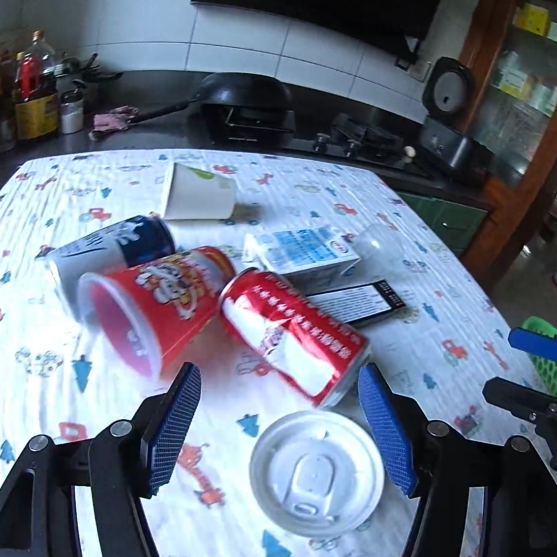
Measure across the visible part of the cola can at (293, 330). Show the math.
Actual size ~ 5.1 cm
Opposite edges: (267, 362), (314, 306)
Size in the image = sqrt((314 - 267)**2 + (362 - 306)**2) = 73 px
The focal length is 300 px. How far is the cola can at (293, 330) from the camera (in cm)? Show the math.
Depth = focal length * actual size / size in the image = 300 * 5.1 / 73 = 21.0 cm
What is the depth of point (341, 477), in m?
0.18
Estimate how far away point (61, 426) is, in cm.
16.1
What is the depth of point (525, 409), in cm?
11.9
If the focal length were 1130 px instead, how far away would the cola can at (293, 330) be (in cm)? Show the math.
Depth = focal length * actual size / size in the image = 1130 * 5.1 / 73 = 78.9 cm
